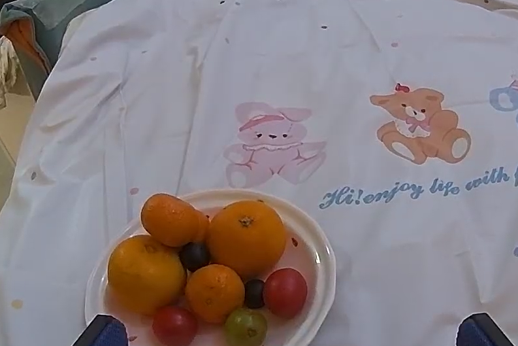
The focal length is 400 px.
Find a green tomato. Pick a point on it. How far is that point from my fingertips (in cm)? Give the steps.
Where the fingertips would meet: pixel (296, 314), depth ≈ 12.9 cm
Green tomato: pixel (243, 328), depth ≈ 26.2 cm
Forward = object depth - fingertip depth = 26.2 - 12.9 = 13.3 cm
Right of the fingertips ≈ -3.4 cm
Down from the fingertips ≈ 4.7 cm
Distance = √(forward² + right² + down²) = √(13.3² + (-3.4)² + 4.7²) = 14.5 cm
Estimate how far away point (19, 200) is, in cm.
37.8
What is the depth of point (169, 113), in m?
0.489
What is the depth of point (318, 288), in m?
0.287
